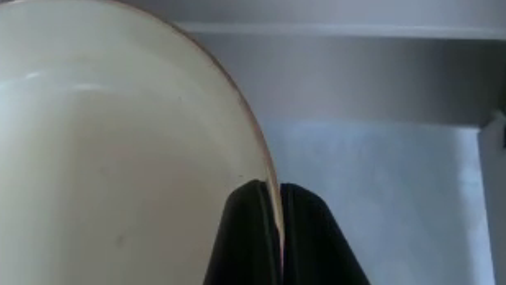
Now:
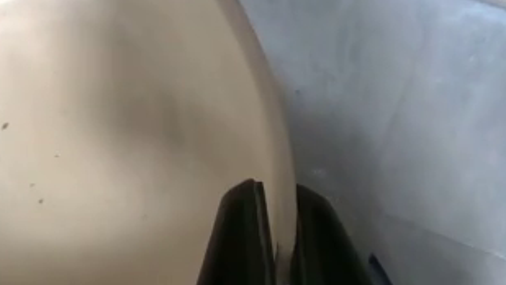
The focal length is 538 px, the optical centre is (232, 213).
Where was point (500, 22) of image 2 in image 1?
[330, 126]
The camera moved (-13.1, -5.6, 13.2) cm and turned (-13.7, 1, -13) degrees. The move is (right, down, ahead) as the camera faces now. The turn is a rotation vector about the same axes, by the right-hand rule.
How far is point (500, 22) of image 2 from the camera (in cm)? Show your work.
Same point in image 1: (330, 126)
Lens distortion: small
Without the rotation = (330, 126) rotated by (13.7, -1, 13) degrees = (360, 13)
Disparity in x = 360 - 500 = -140 px
Pixels from centre = 360 - 232 = 128 px
Depth = (focal length * move right - pixels from centre * move ahead) / disparity = (538 * (-13.1) - 128 * 13.2) / (-140) = (-7047.8 - 1689.6) / (-140) = -8737.4 / (-140) = 62.4 cm
